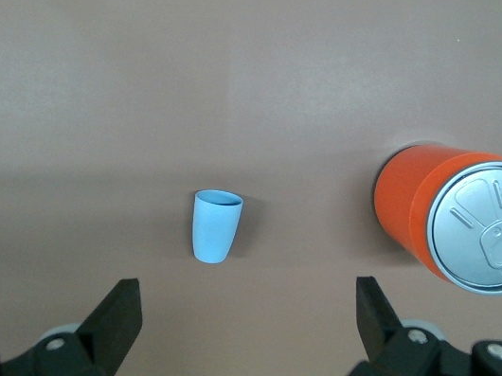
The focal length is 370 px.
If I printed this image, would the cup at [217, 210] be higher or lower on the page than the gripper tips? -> The cup at [217, 210] is higher in the image.
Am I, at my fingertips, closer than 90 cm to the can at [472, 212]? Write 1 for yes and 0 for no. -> 1
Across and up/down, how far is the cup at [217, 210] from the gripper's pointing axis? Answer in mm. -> Shift 73 mm left and 83 mm down.
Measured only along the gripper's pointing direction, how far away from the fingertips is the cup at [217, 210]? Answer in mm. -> Close to 408 mm.
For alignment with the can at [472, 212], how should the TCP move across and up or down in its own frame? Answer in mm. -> It's 255 mm right and 48 mm down.
